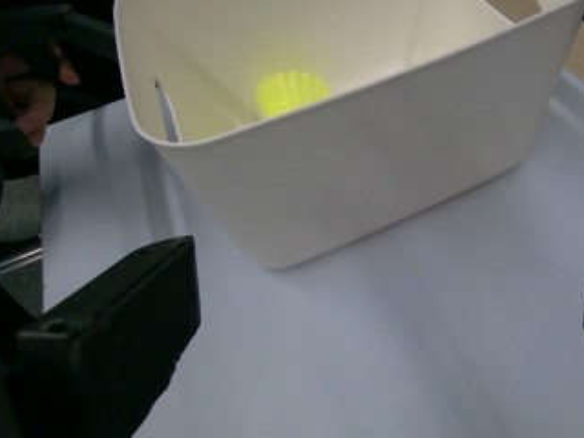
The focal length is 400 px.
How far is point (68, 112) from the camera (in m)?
0.426
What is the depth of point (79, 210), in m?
0.356
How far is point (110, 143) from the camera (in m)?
0.399
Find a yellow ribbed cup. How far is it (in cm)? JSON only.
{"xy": [291, 92], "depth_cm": 33.2}
